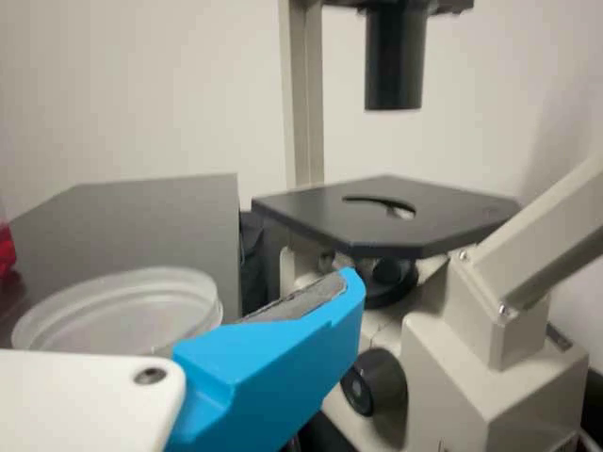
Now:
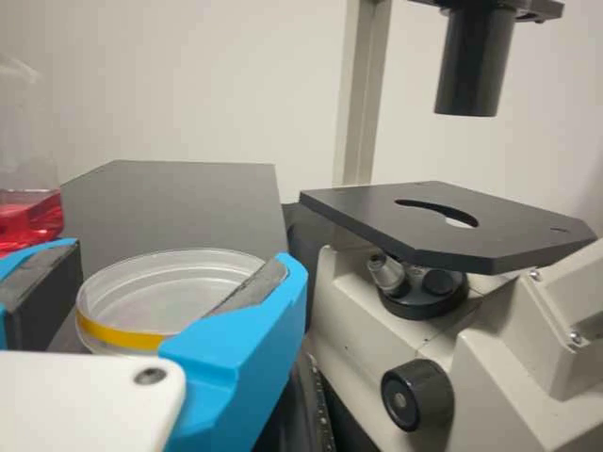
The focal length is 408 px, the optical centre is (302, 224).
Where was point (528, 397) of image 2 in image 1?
[468, 372]
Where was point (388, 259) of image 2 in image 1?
[338, 255]
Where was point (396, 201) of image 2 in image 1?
[343, 199]
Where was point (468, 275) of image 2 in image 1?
[416, 261]
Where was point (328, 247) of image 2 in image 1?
[286, 250]
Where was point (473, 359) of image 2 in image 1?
[417, 341]
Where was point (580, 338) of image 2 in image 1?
[509, 310]
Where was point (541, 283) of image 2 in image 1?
[469, 263]
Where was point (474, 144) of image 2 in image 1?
[428, 132]
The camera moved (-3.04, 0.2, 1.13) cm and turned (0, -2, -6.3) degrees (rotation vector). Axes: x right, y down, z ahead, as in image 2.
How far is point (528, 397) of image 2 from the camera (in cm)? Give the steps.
Same point in image 1: (468, 372)
Lens distortion: small
With the camera's turn undone = (468, 372) rotated by (0, 2, 6.3) degrees = (467, 392)
Disparity in x = 467 − 528 = -61 px
Pixels from centre = 467 − 302 = 165 px
Depth = (focal length × move right − pixels from centre × move ahead) ÷ disparity = (408 × (-3.04) − 165 × 1.13) ÷ (-61) = (-1240.32 − 186.45) ÷ (-61) = -1426.77 ÷ (-61) = 23.4 cm
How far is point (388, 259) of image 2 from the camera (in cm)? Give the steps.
Same point in image 1: (338, 255)
Lens distortion: small
With the camera's turn undone = (338, 255) rotated by (0, 2, 6.3) degrees = (349, 260)
Disparity in x = 349 − 388 = -39 px
Pixels from centre = 349 − 302 = 47 px
Depth = (focal length × move right − pixels from centre × move ahead) ÷ disparity = (408 × (-3.04) − 47 × 1.13) ÷ (-39) = (-1240.32 − 53.11) ÷ (-39) = -1293.43 ÷ (-39) = 33.2 cm
